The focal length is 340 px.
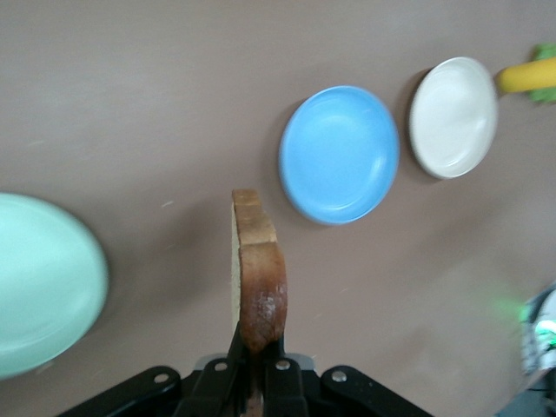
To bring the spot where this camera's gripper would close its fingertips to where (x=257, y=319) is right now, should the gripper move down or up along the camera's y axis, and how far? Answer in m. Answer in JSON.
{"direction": "up", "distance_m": 0.021}

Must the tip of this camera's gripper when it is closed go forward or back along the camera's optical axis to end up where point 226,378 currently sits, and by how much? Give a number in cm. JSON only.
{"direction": "back", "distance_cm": 5.4}

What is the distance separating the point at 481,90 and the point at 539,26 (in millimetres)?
181

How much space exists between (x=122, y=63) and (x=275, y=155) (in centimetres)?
21.9

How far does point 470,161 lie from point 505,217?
191 mm

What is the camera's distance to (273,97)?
462mm

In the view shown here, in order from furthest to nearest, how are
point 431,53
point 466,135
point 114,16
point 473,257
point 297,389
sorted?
point 473,257 > point 466,135 > point 431,53 > point 114,16 > point 297,389

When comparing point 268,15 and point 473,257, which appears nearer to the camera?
point 268,15

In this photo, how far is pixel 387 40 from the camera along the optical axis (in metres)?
0.510

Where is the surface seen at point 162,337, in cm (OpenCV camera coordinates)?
(-16.6, 17.5, 46.8)

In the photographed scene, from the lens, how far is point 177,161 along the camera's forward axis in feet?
1.412

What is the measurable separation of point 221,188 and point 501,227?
1.961ft

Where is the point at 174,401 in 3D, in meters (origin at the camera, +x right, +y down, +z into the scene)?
(-0.034, 0.061, 0.108)

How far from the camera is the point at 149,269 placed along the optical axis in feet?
1.452

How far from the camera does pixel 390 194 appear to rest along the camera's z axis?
571 millimetres

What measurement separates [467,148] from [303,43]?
35.9cm

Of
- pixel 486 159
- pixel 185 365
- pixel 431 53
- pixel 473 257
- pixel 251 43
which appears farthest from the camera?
pixel 473 257

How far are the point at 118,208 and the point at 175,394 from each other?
0.352m

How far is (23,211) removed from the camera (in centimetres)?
36.7

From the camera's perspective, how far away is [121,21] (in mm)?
378

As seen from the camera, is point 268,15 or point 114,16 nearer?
point 114,16

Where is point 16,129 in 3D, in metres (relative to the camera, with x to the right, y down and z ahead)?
(-0.285, -0.089, 0.360)

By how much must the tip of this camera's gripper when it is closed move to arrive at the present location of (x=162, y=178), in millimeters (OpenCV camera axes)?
(-140, -105, 263)

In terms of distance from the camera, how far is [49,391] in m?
0.425

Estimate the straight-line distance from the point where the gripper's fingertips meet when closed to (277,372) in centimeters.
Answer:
5.2

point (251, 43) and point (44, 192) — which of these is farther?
point (251, 43)

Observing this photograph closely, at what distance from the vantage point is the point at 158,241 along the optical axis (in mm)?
440
